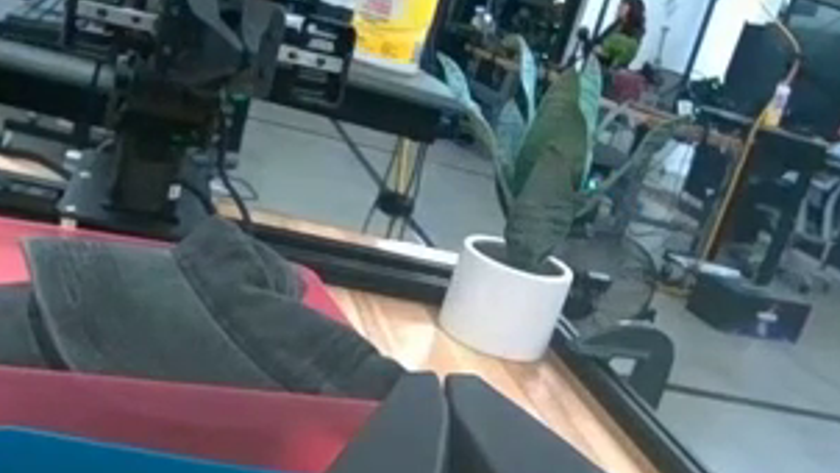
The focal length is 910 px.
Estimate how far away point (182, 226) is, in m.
0.727
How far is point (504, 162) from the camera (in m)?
0.716
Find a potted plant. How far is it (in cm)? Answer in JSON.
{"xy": [510, 282], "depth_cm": 71.5}
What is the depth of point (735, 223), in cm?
376.3
